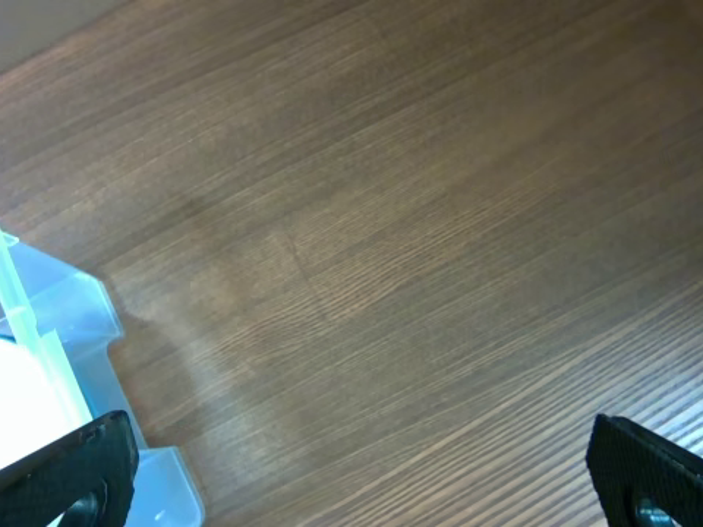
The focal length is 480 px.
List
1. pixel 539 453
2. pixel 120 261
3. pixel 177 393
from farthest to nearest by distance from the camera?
pixel 120 261
pixel 177 393
pixel 539 453

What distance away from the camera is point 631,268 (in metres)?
0.374

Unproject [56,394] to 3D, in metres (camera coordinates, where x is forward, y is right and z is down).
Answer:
(0.279, -0.169, 0.075)

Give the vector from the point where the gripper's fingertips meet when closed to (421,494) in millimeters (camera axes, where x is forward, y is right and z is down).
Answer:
(263, 49, 141)

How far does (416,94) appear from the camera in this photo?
0.428 m

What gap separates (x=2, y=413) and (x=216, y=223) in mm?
204

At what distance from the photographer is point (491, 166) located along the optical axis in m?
0.405

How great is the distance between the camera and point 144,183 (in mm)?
438

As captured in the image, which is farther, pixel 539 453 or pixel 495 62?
pixel 495 62

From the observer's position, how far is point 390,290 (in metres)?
0.393

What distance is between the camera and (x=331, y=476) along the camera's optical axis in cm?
36.8

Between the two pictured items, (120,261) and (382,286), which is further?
(120,261)

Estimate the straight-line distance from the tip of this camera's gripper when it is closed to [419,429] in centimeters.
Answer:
29.3

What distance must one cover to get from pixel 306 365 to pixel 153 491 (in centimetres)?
13.8

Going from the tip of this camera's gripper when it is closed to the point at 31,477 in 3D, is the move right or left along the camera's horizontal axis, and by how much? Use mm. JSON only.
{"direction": "left", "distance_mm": 49}

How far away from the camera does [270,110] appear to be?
44.0 centimetres

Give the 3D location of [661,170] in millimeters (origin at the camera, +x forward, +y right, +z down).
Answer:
(388, 263, -79)

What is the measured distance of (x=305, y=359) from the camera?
1.276 ft

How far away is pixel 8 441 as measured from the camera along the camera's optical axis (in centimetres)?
33.4

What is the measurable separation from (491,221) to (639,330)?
0.473 ft

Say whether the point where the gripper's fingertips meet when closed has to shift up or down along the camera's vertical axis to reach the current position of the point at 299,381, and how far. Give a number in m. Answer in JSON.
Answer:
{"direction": "down", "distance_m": 0.060}

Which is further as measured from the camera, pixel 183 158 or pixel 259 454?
pixel 183 158

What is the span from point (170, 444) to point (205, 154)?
250mm

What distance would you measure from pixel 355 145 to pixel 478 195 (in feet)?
0.384

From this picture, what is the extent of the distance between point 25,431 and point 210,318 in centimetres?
14.3

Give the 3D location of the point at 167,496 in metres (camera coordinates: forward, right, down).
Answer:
(0.349, -0.133, 0.169)

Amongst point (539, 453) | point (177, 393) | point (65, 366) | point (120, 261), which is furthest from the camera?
point (120, 261)
